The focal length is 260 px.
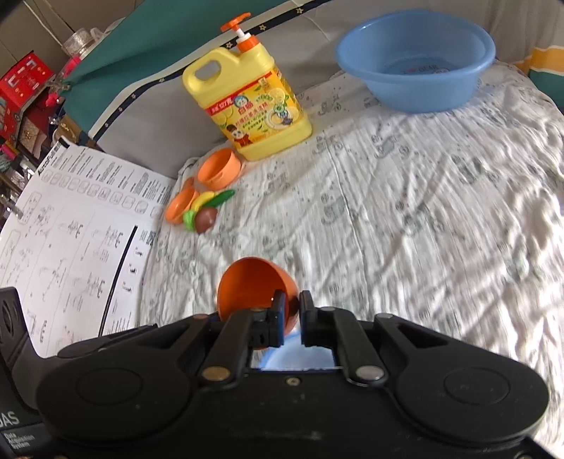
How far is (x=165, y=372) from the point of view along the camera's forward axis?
2.06 inches

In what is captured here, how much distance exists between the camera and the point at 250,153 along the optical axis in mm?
483

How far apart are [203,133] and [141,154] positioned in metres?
0.236

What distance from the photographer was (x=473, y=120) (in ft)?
0.955

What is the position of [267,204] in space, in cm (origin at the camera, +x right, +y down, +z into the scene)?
(-3.8, -4.4, 40.7)

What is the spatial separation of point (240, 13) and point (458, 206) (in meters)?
0.521

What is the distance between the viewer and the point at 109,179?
2.034ft

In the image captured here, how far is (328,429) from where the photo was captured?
40mm

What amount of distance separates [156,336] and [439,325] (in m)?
0.233

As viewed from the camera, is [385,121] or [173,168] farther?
[173,168]

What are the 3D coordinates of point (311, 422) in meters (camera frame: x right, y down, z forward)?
(0.004, 0.037, 0.042)

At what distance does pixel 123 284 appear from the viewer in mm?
504

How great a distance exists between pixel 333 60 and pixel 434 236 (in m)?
0.418

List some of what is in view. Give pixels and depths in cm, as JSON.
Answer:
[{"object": "printed sheet", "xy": [71, 233], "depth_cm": 49.3}]

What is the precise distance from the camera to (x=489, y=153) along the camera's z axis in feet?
0.845

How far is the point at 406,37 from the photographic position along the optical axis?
0.377 metres

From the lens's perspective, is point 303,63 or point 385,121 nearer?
point 385,121

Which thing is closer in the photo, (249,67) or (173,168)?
(249,67)
